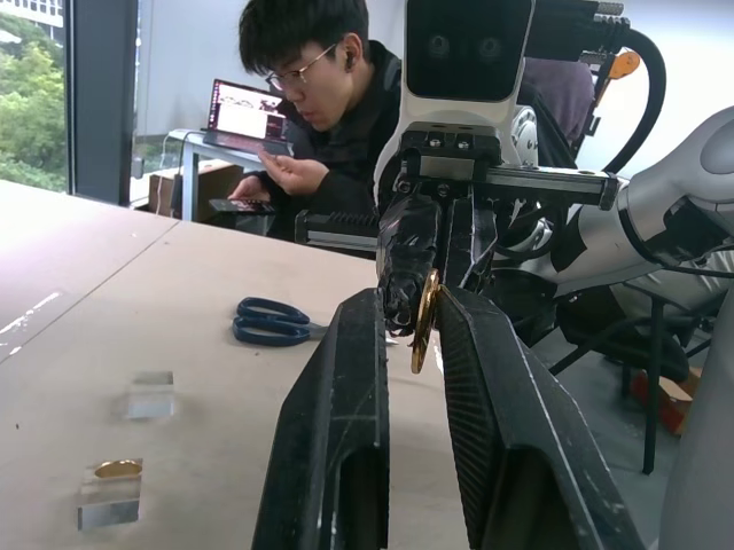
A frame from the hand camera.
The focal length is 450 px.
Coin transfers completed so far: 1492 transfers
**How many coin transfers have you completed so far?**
I have completed 1492 transfers so far.

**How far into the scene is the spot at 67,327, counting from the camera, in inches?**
15.0 inches

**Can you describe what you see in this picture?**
A gold-coloured disc is held up at the grippers above a table with dark-blue-handled scissors and clear blocks, while a person in glasses and black clothing sits behind near a laptop.

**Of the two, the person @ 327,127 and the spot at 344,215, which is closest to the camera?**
the spot at 344,215

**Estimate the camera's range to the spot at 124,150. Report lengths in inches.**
50.0 inches

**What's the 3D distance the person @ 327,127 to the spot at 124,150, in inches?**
28.7 inches

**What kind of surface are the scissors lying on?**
They are lying on a light beige tabletop.

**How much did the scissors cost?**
I can't tell from the photo.

